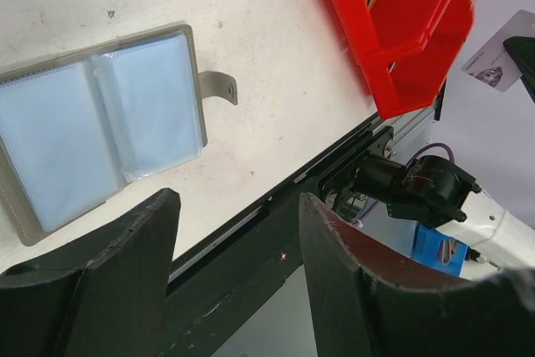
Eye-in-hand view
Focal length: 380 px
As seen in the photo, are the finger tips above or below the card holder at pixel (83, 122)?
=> The finger tips appear below the card holder at pixel (83, 122) in the photo.
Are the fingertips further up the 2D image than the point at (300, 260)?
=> Yes.
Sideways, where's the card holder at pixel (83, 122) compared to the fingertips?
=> That's 4.0 inches to the left.
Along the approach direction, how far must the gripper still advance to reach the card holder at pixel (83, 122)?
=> 3.4 inches ahead.
